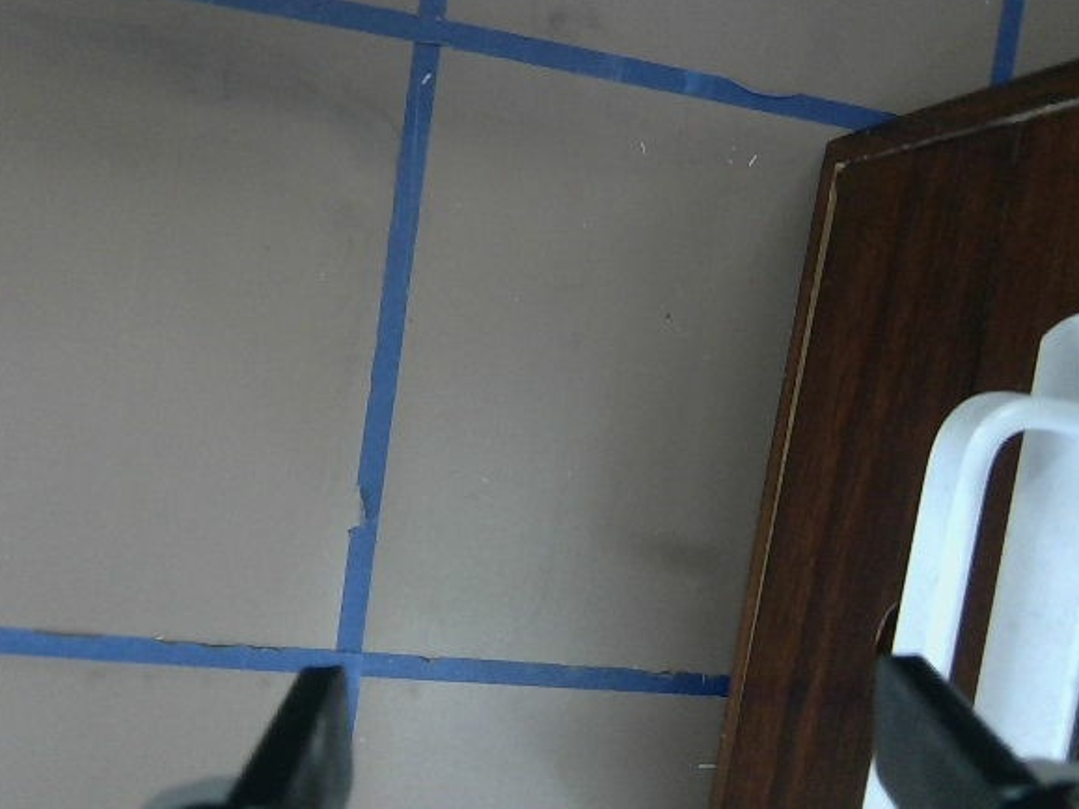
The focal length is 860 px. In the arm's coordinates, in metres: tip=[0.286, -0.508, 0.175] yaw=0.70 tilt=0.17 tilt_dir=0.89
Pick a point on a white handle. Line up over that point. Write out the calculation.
White handle: at (1074, 416)
Spot straight below the gripper: (496, 481)
Offset right in the picture ~ 0.113 m
Offset up in the picture ~ 0.043 m
Picture right, in the arm's axes = (cos(yaw), sin(yaw)) = (cos(0.70), sin(0.70)) = (0.765, 0.644)
Picture up, in the arm's axes = (-sin(yaw), cos(yaw)) = (-0.644, 0.765)
Move = offset right * picture right + offset up * picture up = 0.113 * (0.765, 0.644) + 0.043 * (-0.644, 0.765) = (0.059, 0.106) m
New position = tip + move = (0.286, -0.508) + (0.059, 0.106) = (0.345, -0.402) m
Length of the move = sqrt(0.059**2 + 0.106**2) = 0.121 m
Lined up already (within 0.02 m)? 0.121 >= 0.02, so no
